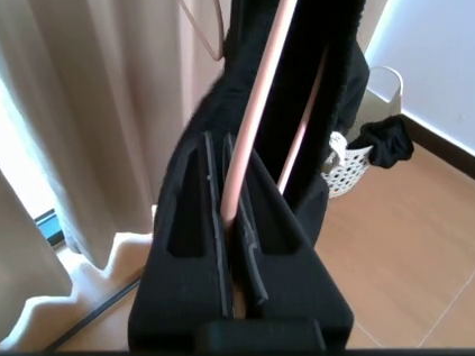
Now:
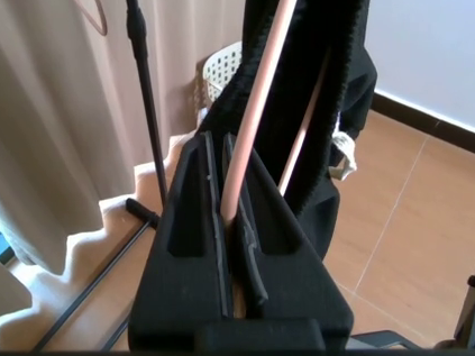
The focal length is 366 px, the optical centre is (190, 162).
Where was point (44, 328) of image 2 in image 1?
[76, 318]
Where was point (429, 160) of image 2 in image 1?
out of view
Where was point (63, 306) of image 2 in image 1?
[98, 300]
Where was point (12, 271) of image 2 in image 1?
[58, 254]
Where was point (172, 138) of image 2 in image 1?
hidden
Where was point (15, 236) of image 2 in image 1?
[69, 224]
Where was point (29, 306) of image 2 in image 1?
[68, 293]
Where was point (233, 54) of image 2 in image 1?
hidden
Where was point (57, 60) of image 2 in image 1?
[147, 64]
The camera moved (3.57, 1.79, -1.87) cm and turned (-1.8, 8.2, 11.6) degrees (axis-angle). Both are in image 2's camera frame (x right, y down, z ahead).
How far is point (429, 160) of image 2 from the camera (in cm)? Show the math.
In image 1: out of view, so can't triangulate
Depth by eye ≈ 144.5 cm
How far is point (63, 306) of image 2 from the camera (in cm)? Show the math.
In image 1: (98, 300)
Lens distortion: small
Corrected for the turn = (98, 300) rotated by (1.8, -8.2, -11.6) degrees = (72, 314)
Shift in x = 72 - 63 = 9 px, too small to triangulate
Depth by eye ≈ 111.7 cm
